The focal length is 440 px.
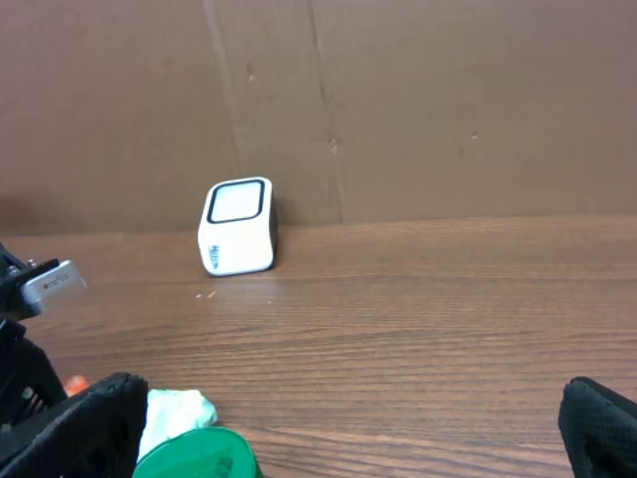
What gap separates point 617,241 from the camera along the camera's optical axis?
1.556 feet

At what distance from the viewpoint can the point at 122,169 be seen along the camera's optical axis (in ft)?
2.44

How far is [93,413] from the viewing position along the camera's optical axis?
0.266 ft

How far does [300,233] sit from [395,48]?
0.28 meters

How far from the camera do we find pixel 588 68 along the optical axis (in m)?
0.48

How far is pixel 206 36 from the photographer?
0.60 meters

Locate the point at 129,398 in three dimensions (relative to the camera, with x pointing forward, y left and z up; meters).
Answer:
(0.093, 0.039, -0.033)

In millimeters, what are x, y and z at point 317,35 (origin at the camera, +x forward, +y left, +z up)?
(555, 0, 260)

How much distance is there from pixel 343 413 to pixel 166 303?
284 mm

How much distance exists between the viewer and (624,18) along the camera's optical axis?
0.45 m

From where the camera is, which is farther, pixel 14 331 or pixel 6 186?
pixel 6 186

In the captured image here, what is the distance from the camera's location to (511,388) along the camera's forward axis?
0.32 metres

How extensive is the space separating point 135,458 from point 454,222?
0.55 m

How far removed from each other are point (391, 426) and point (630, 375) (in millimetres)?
184

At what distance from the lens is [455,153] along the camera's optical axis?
0.57 meters

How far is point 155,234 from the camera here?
0.74 meters

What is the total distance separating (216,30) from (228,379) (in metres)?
0.46

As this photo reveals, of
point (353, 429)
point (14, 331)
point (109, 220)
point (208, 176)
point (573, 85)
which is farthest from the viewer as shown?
point (109, 220)

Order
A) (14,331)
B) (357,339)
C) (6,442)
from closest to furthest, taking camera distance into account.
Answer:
1. (6,442)
2. (14,331)
3. (357,339)

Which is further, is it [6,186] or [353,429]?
[6,186]

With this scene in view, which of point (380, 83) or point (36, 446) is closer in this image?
point (36, 446)

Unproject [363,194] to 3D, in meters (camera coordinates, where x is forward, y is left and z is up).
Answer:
(0.630, -0.066, 0.064)

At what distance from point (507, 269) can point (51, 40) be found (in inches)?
28.61
